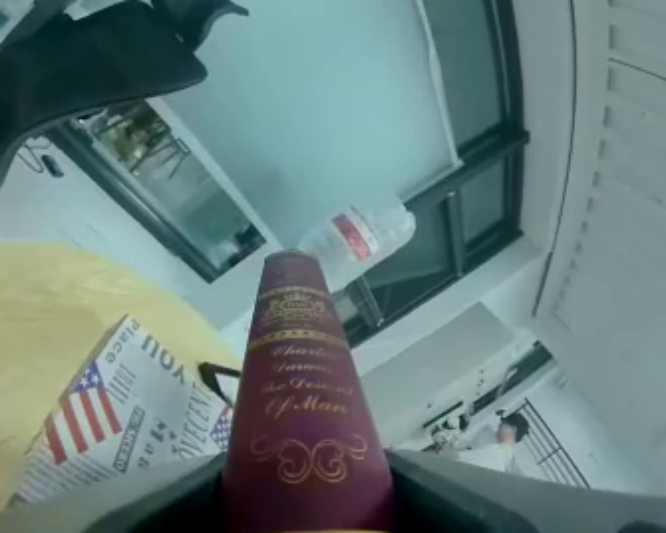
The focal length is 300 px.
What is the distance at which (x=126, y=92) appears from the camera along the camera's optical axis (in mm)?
498

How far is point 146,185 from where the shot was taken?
4.039 feet

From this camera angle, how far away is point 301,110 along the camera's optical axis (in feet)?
4.243

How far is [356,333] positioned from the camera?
7.850ft

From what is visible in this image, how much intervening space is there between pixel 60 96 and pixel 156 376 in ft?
2.057

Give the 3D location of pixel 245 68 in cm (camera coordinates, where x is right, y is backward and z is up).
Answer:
(-32.6, -109.5, 80.4)

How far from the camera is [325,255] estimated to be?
1.105m

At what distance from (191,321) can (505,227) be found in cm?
273.1

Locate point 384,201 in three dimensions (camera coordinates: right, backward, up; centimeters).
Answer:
(18.9, -111.4, 23.7)

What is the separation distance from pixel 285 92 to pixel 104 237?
3.045 feet

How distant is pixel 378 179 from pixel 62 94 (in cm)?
147.4

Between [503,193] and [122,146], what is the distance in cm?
256.8

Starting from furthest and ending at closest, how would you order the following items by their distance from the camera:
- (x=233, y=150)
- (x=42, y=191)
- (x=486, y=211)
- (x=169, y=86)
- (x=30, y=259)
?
(x=486, y=211) > (x=233, y=150) > (x=42, y=191) > (x=169, y=86) > (x=30, y=259)

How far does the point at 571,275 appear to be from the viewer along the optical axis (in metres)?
2.482

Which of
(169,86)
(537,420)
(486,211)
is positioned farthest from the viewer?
(537,420)

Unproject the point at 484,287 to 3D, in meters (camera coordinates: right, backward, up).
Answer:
(1.184, -2.286, -0.141)

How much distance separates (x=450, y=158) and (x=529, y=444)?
893.8cm

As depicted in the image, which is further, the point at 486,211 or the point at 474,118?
the point at 486,211

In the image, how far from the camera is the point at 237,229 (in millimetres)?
1556

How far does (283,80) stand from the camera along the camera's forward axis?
1.185m

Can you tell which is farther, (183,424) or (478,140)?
(478,140)

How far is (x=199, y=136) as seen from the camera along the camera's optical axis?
1.168 metres

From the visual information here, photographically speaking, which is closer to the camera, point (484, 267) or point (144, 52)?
point (144, 52)
